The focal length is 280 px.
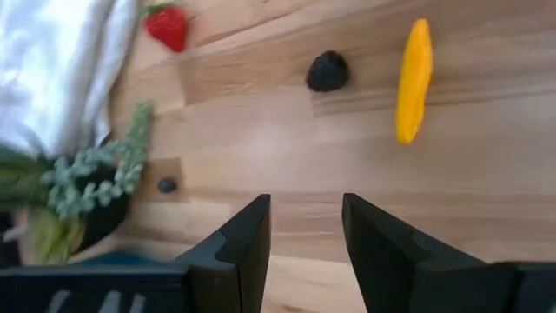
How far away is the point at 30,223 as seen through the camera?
25.9 cm

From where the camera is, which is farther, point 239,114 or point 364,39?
point 239,114

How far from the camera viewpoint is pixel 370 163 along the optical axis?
182 millimetres

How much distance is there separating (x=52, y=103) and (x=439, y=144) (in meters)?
0.36

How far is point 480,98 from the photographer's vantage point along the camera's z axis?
14.8cm

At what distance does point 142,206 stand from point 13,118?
0.23 m

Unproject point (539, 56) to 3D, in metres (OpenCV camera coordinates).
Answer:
(0.123, -0.049, 0.135)

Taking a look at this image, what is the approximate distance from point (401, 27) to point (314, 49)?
0.179 feet

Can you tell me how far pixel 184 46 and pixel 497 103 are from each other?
0.23 metres

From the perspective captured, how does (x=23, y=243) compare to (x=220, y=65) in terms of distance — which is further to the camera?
(x=23, y=243)

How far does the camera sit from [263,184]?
225mm

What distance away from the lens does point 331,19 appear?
17.8cm

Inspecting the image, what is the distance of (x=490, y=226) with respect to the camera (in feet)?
0.51

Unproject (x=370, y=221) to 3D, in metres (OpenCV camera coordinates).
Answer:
(0.024, 0.018, 0.080)

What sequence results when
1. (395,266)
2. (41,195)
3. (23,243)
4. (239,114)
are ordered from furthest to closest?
(23,243), (41,195), (239,114), (395,266)

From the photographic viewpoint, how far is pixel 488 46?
0.14 metres

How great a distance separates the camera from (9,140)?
0.37 metres

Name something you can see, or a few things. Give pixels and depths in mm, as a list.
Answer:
- orange slice [413,80]: 151 mm
- dark berry [327,71]: 167 mm
